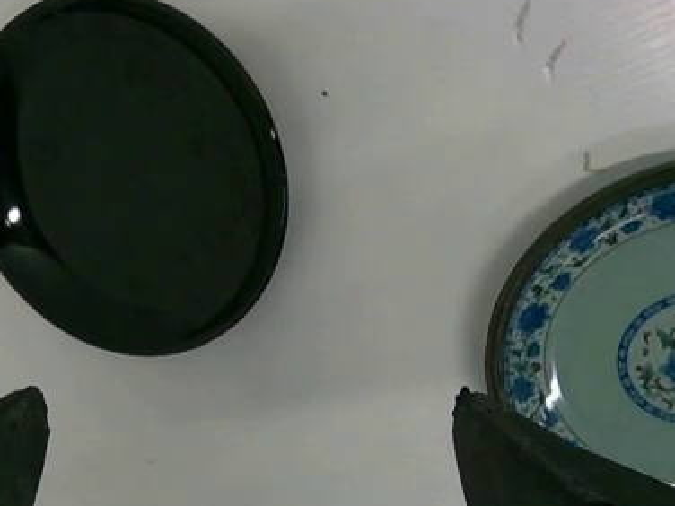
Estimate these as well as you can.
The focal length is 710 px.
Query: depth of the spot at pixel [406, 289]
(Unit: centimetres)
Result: 28.6cm
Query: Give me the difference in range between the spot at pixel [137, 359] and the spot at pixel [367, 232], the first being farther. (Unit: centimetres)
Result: 4.5cm
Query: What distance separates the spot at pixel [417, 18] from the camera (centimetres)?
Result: 25.7cm
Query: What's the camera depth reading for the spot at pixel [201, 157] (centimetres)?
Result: 28.1cm
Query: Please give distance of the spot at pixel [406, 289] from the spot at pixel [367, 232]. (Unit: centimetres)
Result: 2.8cm
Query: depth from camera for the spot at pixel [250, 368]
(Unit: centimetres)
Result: 31.4cm
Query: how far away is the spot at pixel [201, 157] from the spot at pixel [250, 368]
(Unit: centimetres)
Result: 9.7cm
